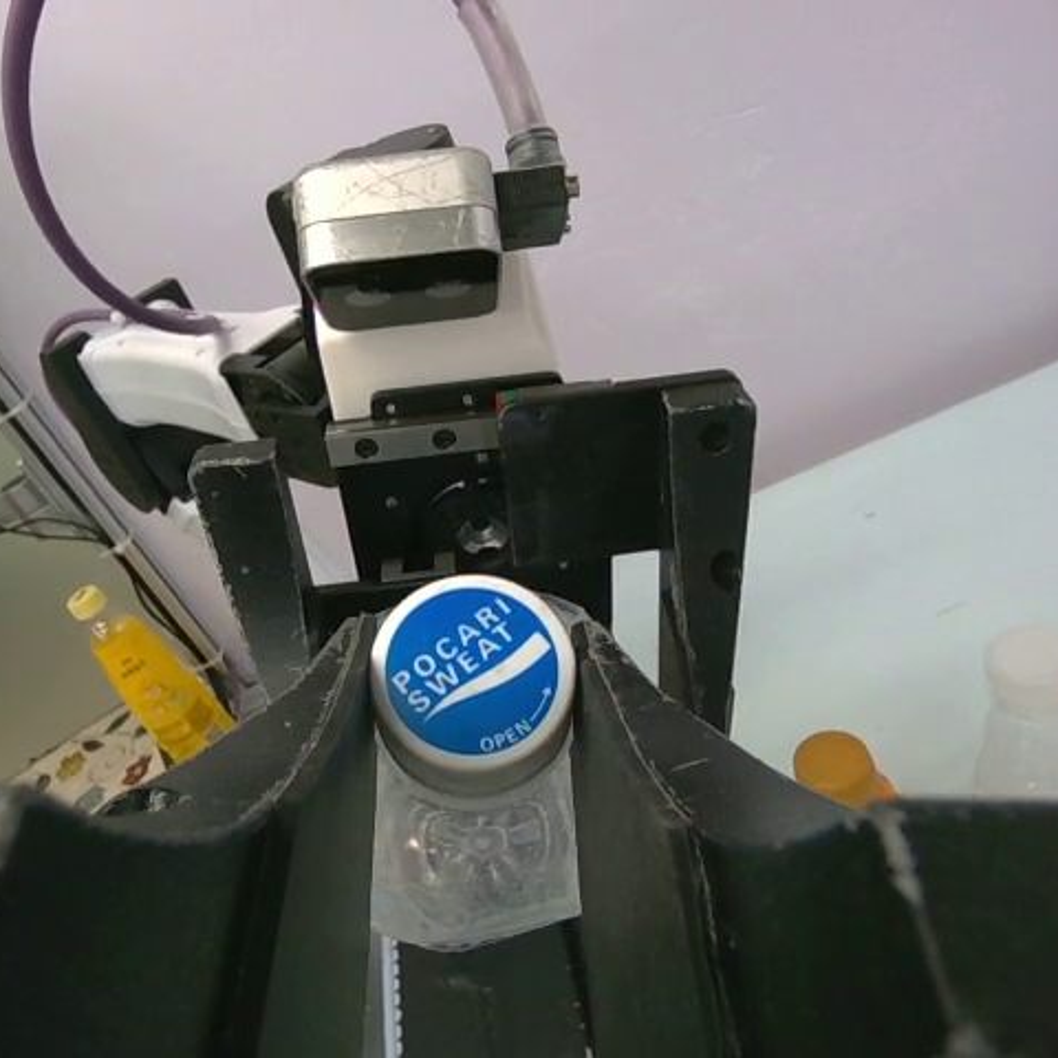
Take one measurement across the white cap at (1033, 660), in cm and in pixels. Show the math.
Physical size ≈ 3.3 cm
Edge pixels: (1027, 629), (1045, 718)
Size in the image = √((1045 - 1027)² + (718 - 629)²) = 91 px
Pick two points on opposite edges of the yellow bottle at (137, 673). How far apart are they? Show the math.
Physical size ≈ 5.8 cm
Edge pixels: (117, 691), (168, 648)
Size in the image = √((168 - 117)² + (691 - 648)²) = 67 px
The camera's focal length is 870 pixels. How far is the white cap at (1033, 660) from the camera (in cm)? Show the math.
Depth = focal length · physical size / size in the image = 870 · 3.3 / 91 = 31.5 cm
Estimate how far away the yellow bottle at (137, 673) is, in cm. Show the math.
Depth = focal length · physical size / size in the image = 870 · 5.8 / 67 = 75.3 cm
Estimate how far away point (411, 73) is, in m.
0.694
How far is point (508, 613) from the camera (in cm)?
12.3
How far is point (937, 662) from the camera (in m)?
0.614
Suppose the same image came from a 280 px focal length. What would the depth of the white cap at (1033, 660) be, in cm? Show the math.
Depth = focal length · physical size / size in the image = 280 · 3.3 / 91 = 10.2 cm
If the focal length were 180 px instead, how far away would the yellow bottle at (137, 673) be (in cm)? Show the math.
Depth = focal length · physical size / size in the image = 180 · 5.8 / 67 = 15.6 cm
